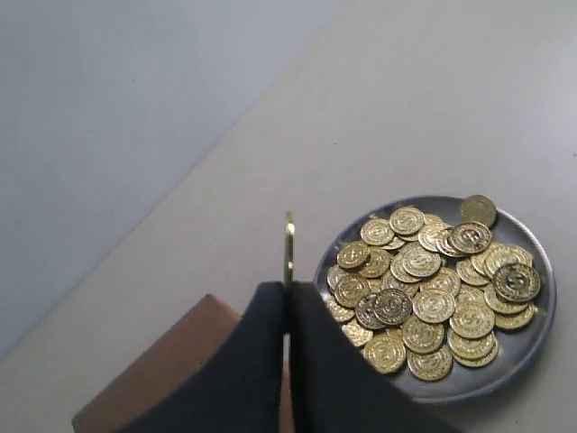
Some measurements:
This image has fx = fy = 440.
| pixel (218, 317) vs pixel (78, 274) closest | pixel (218, 317) |
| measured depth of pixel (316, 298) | 105 mm |
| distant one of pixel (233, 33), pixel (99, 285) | pixel (233, 33) |
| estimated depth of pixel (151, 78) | 633 mm |
